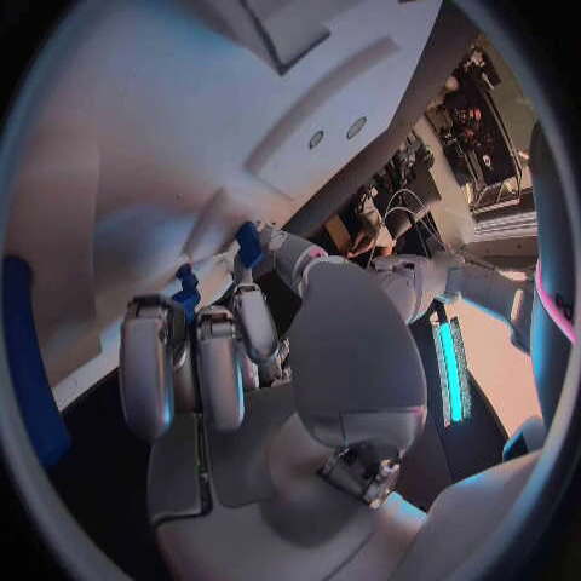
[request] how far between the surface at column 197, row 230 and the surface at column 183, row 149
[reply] Roughly 52 mm.
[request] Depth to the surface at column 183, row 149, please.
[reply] Roughly 46 mm.
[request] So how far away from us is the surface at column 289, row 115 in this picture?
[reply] Roughly 68 mm.
